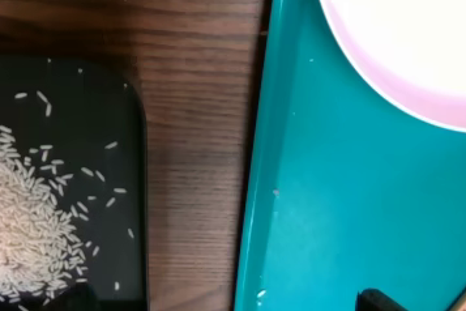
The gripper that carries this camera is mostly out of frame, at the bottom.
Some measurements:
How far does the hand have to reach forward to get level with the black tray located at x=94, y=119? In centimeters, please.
12.2 centimeters.
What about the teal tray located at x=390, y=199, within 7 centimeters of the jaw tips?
Nope.
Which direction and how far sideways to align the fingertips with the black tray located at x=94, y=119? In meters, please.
0.065 meters left.
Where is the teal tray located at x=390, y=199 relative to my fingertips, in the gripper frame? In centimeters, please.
8.9 centimeters right, 5.1 centimeters down and 12.7 centimeters forward.
